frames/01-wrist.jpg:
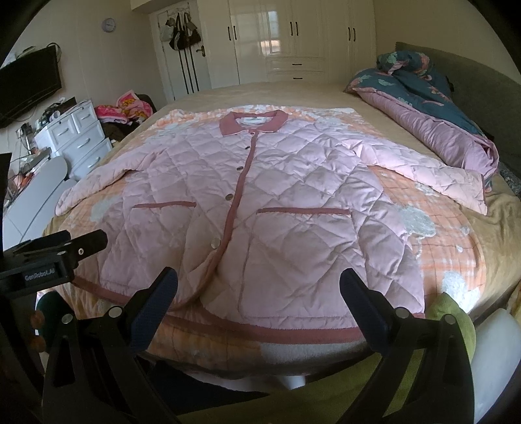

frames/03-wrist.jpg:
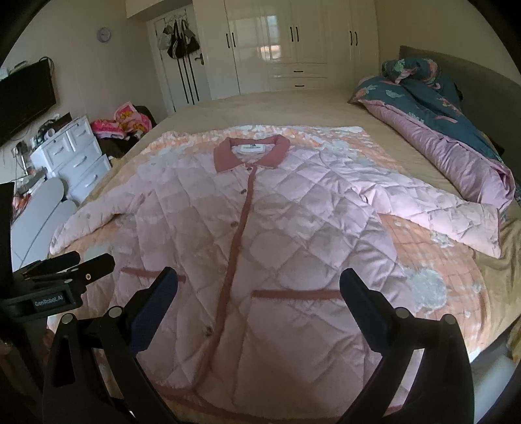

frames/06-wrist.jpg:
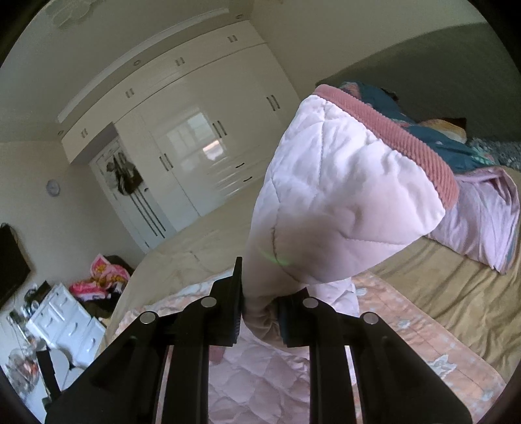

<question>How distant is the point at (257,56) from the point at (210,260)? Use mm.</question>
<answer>2685 millimetres</answer>
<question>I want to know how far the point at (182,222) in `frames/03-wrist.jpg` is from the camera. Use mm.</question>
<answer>389 millimetres</answer>
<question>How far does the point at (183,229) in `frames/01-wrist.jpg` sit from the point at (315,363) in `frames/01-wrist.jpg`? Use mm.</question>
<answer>265 millimetres</answer>
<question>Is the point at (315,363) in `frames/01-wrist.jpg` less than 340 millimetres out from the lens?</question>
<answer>Yes</answer>
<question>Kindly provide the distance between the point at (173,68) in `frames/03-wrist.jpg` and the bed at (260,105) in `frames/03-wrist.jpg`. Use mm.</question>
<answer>2535 millimetres</answer>
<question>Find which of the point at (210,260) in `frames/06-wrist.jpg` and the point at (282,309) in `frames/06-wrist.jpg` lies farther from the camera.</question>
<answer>The point at (210,260) in `frames/06-wrist.jpg`</answer>
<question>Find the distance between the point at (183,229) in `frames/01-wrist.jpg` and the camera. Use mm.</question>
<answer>291 millimetres</answer>
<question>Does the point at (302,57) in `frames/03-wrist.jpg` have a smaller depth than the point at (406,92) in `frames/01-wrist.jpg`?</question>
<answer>No</answer>
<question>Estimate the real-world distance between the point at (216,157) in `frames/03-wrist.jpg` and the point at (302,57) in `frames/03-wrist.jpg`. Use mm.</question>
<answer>2398 millimetres</answer>
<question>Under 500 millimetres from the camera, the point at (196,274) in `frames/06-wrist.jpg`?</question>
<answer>No</answer>
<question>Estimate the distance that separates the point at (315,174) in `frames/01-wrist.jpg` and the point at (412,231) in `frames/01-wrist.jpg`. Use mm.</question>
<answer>213 millimetres</answer>
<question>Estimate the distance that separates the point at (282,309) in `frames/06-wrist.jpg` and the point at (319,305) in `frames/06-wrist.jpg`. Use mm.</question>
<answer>16 millimetres</answer>
